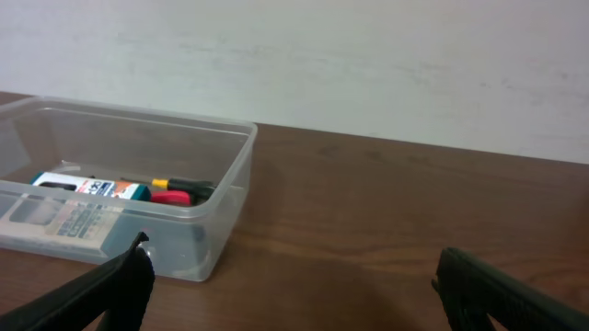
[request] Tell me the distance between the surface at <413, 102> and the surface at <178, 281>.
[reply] 50.3 centimeters.
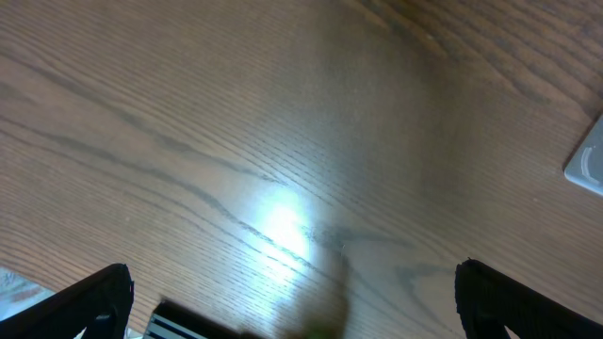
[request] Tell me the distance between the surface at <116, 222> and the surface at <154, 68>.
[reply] 18.5 centimeters.
